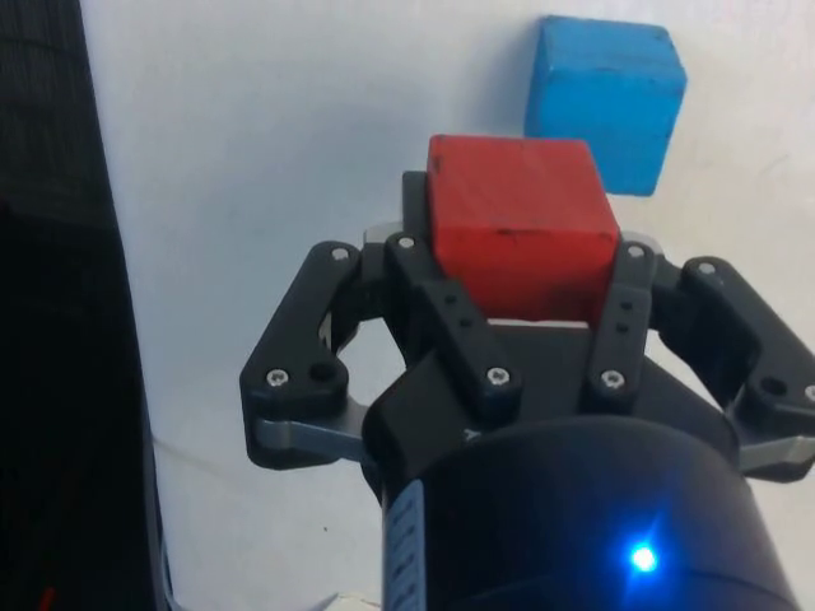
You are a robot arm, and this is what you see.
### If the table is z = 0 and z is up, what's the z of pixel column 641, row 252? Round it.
around 16 centimeters

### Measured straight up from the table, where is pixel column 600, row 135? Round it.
around 5 centimeters

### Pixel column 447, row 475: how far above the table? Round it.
around 24 centimeters

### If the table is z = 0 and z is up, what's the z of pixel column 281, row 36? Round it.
around 0 centimeters

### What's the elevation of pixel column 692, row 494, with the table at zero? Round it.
around 25 centimeters

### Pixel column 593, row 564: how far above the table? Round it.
around 26 centimeters

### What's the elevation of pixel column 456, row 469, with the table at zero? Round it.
around 24 centimeters

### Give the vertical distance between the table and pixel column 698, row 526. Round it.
around 25 centimeters

